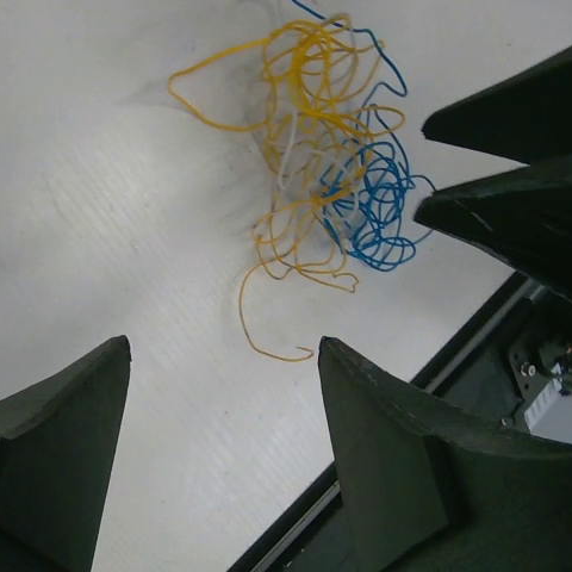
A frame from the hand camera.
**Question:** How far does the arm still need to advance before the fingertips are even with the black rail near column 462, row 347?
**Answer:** 5.8 in

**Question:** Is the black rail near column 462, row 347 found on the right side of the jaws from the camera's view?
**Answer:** Yes

